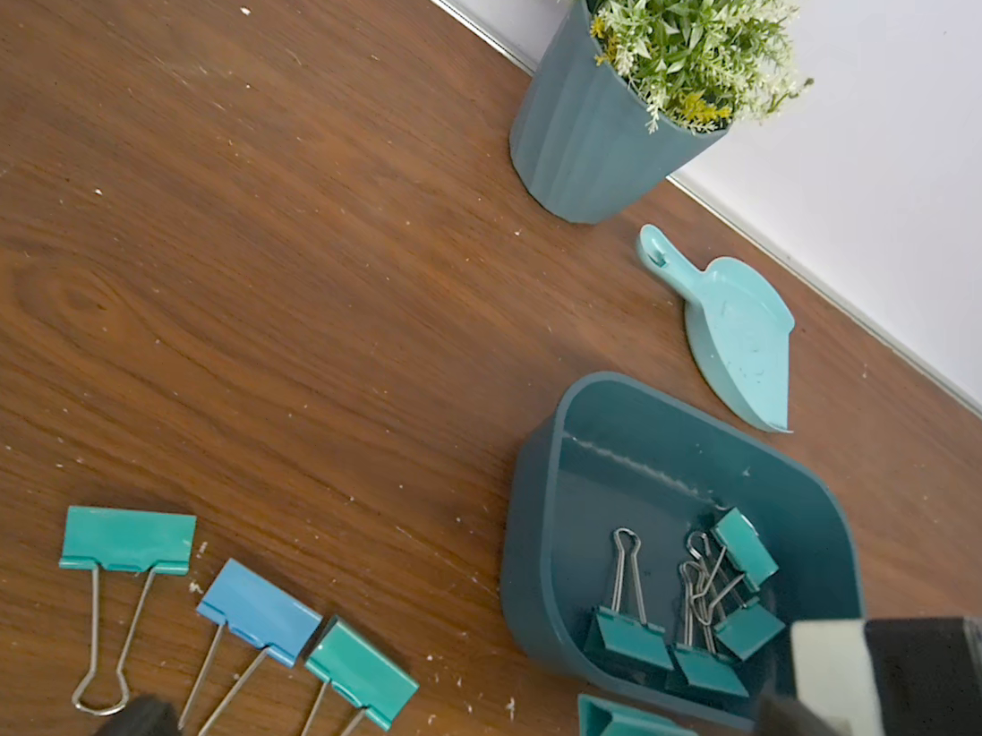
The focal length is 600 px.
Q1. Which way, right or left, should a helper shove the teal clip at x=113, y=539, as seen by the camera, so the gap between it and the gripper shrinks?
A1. right

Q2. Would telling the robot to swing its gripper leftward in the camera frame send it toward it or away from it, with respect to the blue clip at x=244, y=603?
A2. toward it

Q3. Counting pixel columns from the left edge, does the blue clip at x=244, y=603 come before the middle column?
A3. yes

